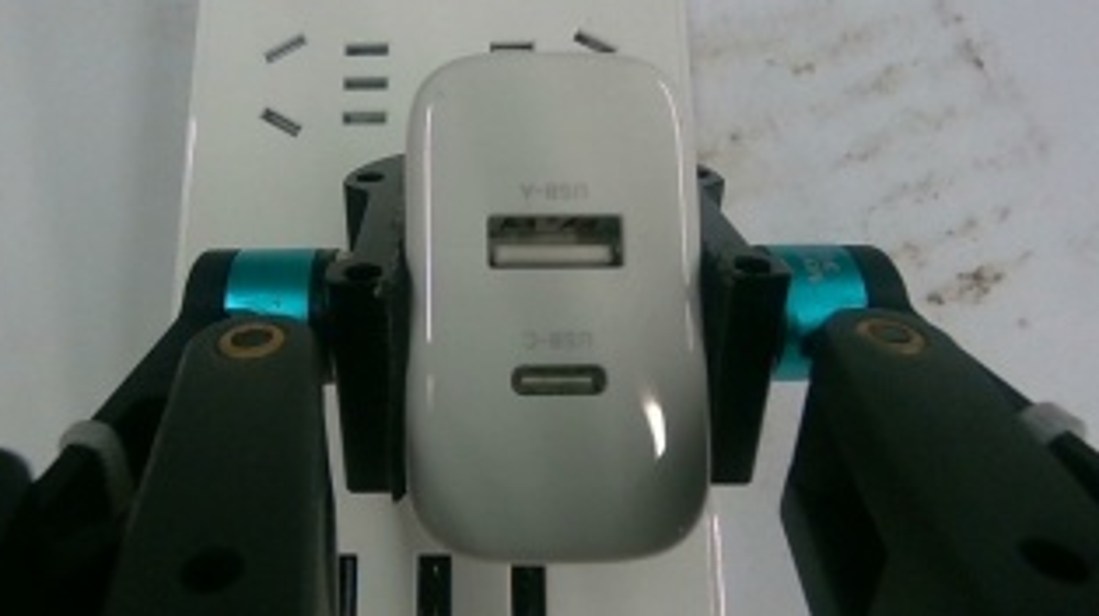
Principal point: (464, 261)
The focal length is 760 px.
Q1. Taking the camera as the origin, where is the white plug-in charger? Express it as x, y, z in metres along x forward, y left, z up.
A1. [0.086, -0.010, -0.018]

